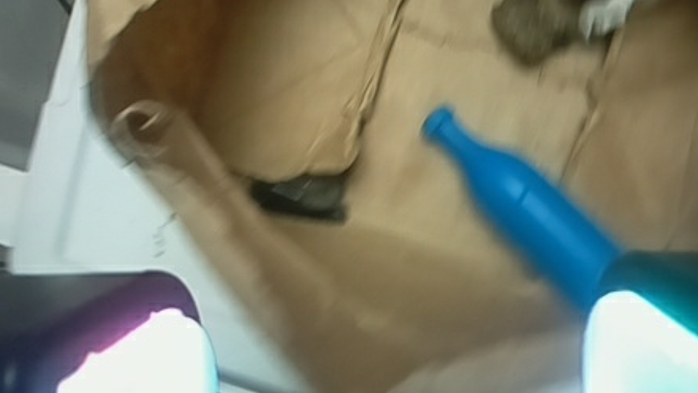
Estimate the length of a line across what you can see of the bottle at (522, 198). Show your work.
True size ~ 3.1 cm
Edge pixels: (495, 228), (543, 177)
Apparent size = sqrt((543 - 495)**2 + (228 - 177)**2) = 70 px
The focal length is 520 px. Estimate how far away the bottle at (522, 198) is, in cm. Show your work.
Distance from the camera = focal length * true size / apparent size = 520 * 3.1 / 70 = 23.0 cm
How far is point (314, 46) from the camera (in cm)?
26.3
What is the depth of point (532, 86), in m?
0.26
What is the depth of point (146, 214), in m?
0.27
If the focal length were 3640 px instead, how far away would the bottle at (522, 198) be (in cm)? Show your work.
Distance from the camera = focal length * true size / apparent size = 3640 * 3.1 / 70 = 161.2 cm
